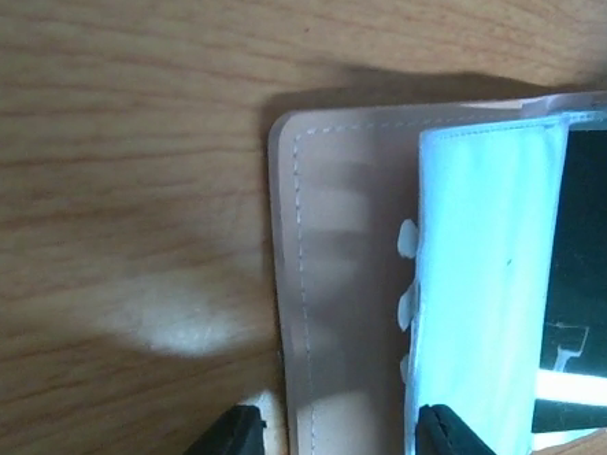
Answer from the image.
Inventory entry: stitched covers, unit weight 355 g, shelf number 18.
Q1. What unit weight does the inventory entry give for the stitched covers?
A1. 355 g

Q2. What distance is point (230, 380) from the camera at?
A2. approximately 9.5cm

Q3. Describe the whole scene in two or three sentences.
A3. A flat, pinkish-grey item with rounded corners and a stitched edge lies on a brown wood-grain surface. A pale blue-white panel and a dark section sit on its right side, with a bright strip across the dark part. Two black gripper tips show at the bottom edge of the photo.

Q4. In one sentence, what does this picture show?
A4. It shows a close-up of a flat, stitched item with a pale blue-white panel on a wood-grain surface, with dark gripper tips at the bottom.

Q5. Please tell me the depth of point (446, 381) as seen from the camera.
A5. approximately 11.5cm

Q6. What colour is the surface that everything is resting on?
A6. Brown, with a wood-grain look

